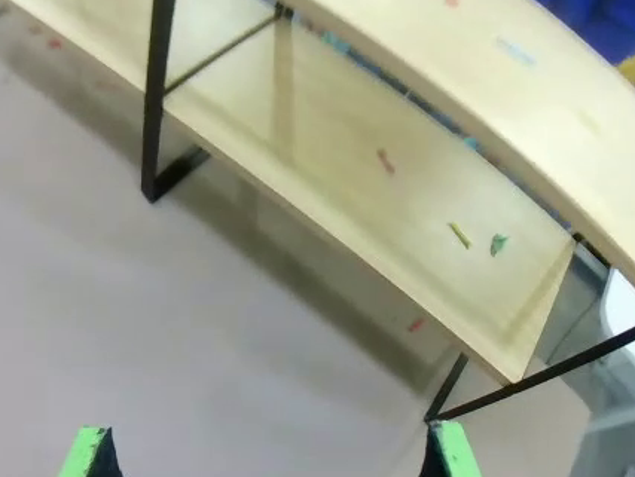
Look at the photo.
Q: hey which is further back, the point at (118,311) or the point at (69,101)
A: The point at (69,101)
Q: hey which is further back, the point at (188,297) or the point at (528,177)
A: The point at (188,297)
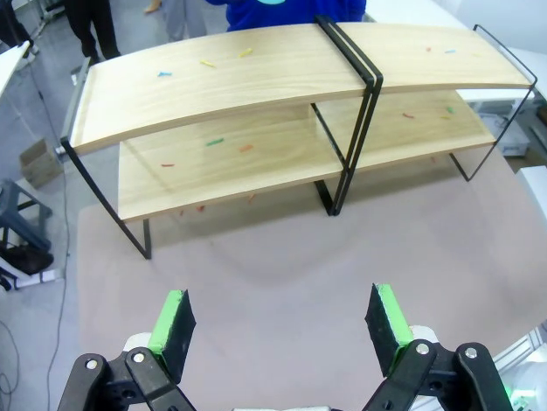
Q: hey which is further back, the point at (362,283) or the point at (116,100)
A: The point at (362,283)
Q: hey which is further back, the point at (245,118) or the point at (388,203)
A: The point at (388,203)
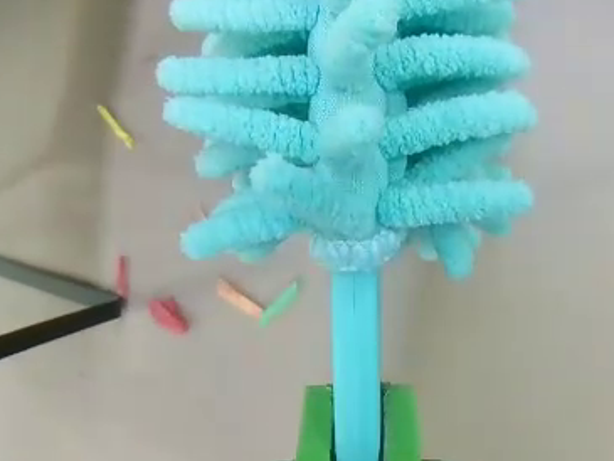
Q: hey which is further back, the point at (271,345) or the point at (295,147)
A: The point at (271,345)
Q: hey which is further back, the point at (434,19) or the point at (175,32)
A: The point at (175,32)
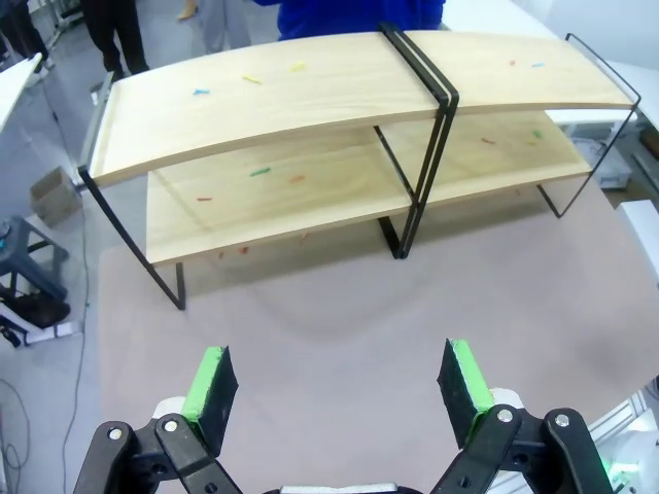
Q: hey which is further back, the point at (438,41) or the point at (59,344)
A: The point at (59,344)
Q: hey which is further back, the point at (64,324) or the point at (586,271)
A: The point at (64,324)
